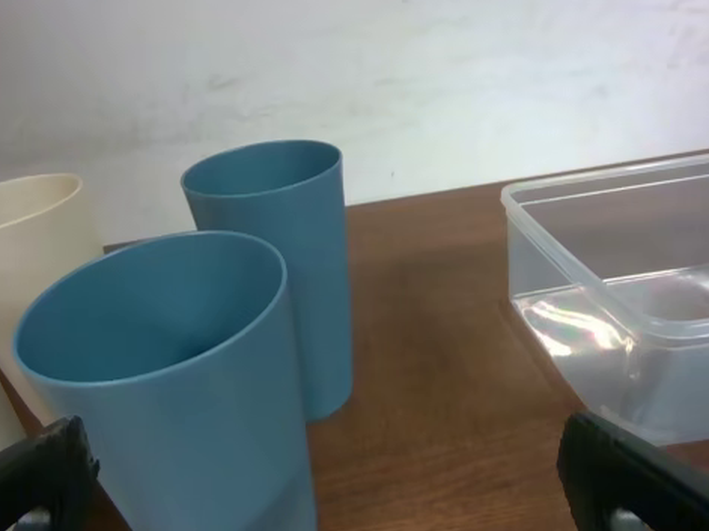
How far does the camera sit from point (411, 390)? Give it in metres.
Estimated at 0.343 metres.
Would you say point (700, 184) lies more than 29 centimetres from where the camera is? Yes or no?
yes
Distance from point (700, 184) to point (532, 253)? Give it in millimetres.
They're about 154 millimetres apart.
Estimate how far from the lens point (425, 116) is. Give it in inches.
I'd say 23.9 inches.
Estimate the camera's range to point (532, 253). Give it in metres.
About 0.347 metres from the camera.
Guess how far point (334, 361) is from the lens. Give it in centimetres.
About 31.3 centimetres.
